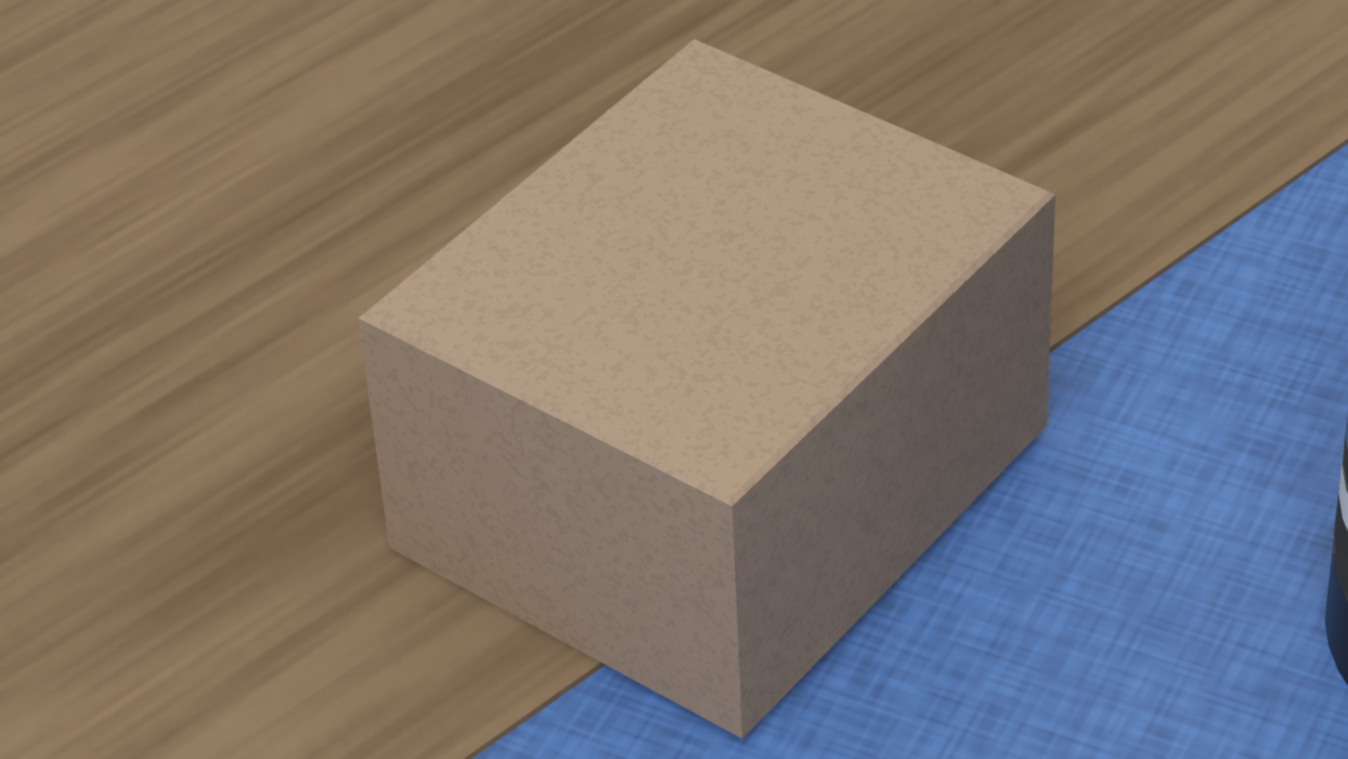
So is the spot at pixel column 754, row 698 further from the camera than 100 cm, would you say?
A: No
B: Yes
A: No
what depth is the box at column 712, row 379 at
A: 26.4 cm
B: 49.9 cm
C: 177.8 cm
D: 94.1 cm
B: 49.9 cm
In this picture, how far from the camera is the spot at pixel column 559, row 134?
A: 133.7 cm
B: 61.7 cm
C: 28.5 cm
B: 61.7 cm
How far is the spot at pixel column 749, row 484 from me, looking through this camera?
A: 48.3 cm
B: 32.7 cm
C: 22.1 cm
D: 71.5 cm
A: 48.3 cm
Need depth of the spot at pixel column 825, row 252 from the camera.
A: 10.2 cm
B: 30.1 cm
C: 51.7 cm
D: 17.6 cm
C: 51.7 cm
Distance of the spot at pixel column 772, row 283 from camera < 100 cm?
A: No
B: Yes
B: Yes
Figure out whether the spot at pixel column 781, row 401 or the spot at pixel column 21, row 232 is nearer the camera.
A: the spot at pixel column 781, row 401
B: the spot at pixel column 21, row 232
A: the spot at pixel column 781, row 401
